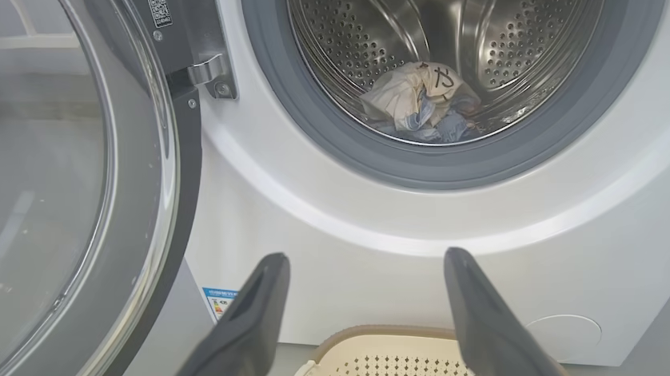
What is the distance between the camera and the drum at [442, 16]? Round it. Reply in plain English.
About 0.62 meters.
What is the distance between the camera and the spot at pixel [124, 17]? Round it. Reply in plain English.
About 0.19 meters.
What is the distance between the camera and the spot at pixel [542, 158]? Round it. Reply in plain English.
About 0.35 meters.
